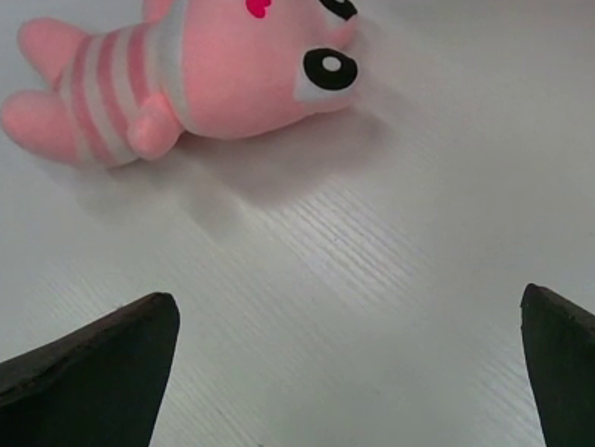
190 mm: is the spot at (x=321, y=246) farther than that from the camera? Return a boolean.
true
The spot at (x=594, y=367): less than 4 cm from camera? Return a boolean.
false
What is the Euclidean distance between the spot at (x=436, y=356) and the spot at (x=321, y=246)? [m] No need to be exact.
0.09 m
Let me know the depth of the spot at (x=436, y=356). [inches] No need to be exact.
13 in
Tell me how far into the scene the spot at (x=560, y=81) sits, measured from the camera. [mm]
349 mm
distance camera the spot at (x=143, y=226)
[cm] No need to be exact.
38 cm
